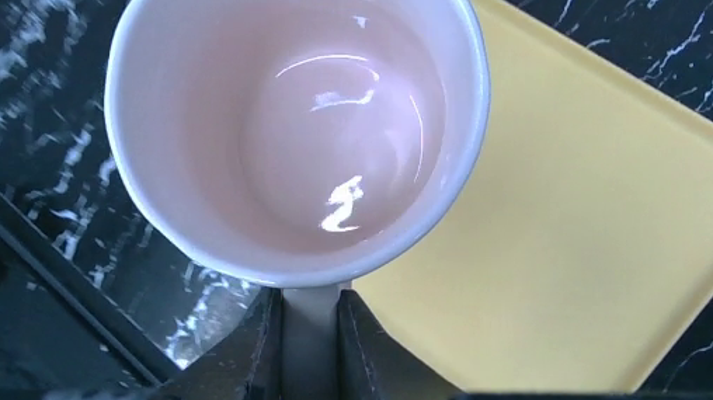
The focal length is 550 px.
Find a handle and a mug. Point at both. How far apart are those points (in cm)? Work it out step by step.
Handle: pixel (309, 382), depth ≈ 13.2 cm
Mug: pixel (298, 77), depth ≈ 15.5 cm
Offset in the image plane ≈ 8.0 cm
Depth offset = 15.5 - 13.2 = 2.3 cm
Distance = √(offset in the image plane² + depth offset²) = √(8.0² + 2.3²) = 8.3 cm
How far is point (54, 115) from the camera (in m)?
0.433
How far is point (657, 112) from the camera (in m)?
0.326
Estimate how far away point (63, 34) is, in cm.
43.8
